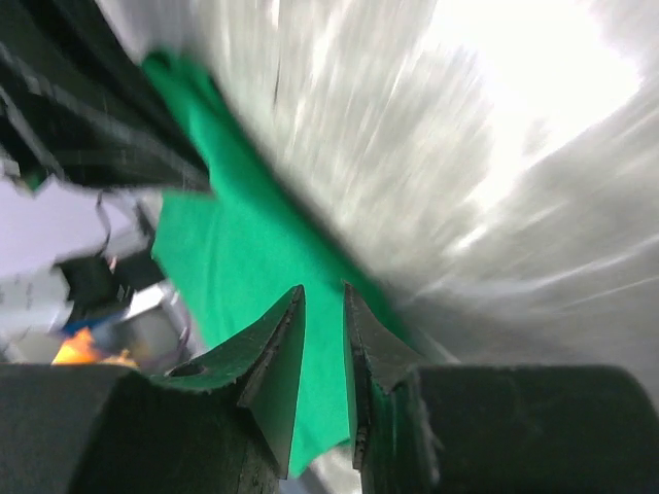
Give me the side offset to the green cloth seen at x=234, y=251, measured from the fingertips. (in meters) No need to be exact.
left 0.05 m
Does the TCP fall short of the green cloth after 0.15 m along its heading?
no
